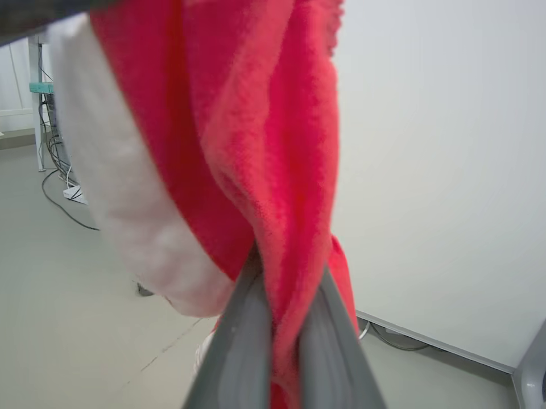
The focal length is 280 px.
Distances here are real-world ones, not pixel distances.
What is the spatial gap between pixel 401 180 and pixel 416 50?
0.24m

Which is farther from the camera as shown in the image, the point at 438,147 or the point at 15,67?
the point at 15,67

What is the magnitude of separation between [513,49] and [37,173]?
2.18 metres

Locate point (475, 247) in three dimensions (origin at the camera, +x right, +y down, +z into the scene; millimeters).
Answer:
(399, 86, 525)

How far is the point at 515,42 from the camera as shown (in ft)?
1.30

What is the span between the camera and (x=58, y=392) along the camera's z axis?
56.7 centimetres

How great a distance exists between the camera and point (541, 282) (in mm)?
486

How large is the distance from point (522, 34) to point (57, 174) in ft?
6.84

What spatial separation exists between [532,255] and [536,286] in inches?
2.66

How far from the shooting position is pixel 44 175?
1639 millimetres

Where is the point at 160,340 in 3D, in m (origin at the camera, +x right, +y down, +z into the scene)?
(-0.279, 0.336, 0.698)

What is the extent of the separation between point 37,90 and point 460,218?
5.992 feet

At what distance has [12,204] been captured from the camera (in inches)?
51.84

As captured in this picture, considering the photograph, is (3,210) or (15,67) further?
(15,67)

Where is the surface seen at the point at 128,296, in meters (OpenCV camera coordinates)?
(-0.421, 0.269, 0.827)

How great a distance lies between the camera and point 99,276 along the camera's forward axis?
0.90 m

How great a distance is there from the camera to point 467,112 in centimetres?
45.9

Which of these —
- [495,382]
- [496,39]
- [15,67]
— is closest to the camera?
[496,39]

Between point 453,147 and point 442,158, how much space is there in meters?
0.03

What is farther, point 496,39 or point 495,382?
point 495,382

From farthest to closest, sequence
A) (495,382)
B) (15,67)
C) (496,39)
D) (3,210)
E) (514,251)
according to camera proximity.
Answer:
(15,67) → (3,210) → (495,382) → (514,251) → (496,39)

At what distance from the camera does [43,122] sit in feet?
5.01

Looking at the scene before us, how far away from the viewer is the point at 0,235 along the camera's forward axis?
42.35 inches
